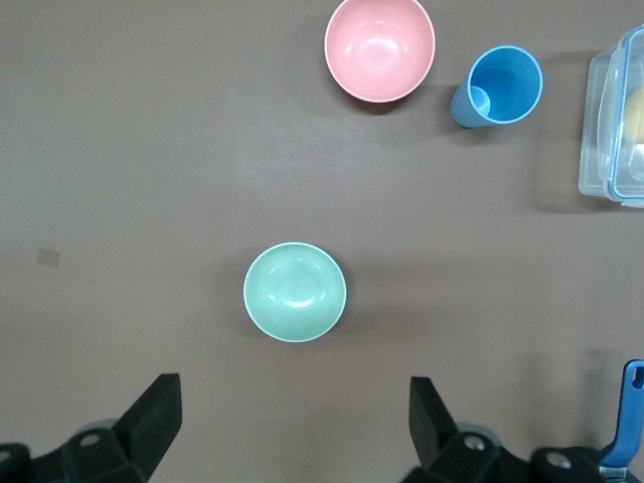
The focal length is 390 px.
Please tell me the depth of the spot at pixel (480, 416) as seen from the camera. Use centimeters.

about 58.7 centimetres

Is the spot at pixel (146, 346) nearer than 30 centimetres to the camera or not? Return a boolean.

false

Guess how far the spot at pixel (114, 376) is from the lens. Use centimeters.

about 58.3 centimetres

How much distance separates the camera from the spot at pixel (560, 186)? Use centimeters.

about 54.6 centimetres

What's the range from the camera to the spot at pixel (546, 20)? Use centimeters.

about 52.1 centimetres

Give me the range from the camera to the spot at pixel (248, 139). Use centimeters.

about 54.1 centimetres

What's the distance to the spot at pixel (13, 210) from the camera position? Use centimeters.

about 55.4 centimetres

